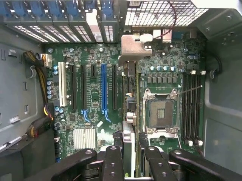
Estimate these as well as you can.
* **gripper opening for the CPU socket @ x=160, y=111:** 3.0 inches
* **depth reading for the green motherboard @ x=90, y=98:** 11.9 inches
